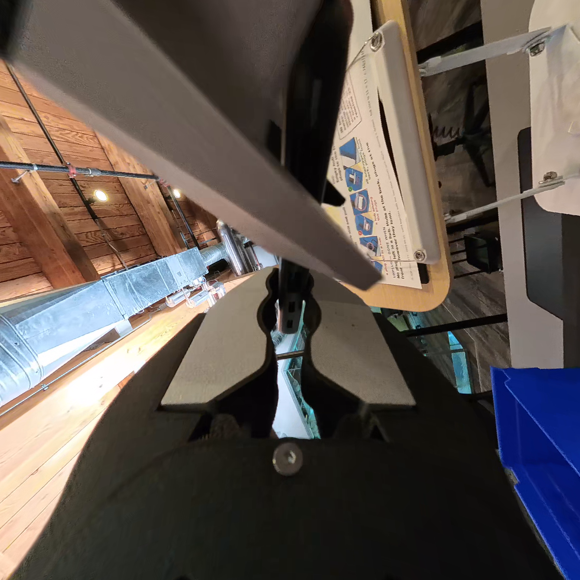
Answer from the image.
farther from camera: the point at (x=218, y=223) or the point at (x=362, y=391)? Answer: the point at (x=218, y=223)
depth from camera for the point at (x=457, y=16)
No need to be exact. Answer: roughly 1.6 m
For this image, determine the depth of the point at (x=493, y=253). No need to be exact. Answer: roughly 1.8 m
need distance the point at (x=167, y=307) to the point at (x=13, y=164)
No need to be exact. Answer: roughly 1.6 m
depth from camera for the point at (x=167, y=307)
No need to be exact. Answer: roughly 2.7 m
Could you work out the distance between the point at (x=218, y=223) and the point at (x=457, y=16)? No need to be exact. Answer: roughly 2.7 m
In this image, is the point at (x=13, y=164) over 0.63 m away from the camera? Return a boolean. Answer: true
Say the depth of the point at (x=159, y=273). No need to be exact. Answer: roughly 2.1 m
